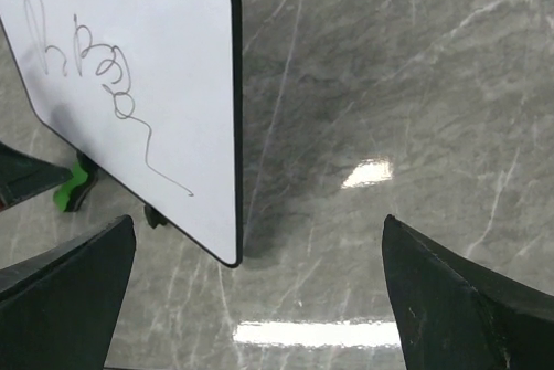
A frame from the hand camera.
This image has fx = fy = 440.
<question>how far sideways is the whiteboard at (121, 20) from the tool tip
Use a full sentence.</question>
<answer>The sideways correction needed to align the end effector with the whiteboard at (121, 20) is 12.1 cm left.</answer>
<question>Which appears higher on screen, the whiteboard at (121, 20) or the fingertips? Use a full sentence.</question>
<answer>In the photo, the whiteboard at (121, 20) appears higher than the fingertips.</answer>
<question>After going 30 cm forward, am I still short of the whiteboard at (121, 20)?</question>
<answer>nope</answer>
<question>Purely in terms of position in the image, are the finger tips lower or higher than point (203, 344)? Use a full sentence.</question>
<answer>The finger tips are higher in the image.</answer>
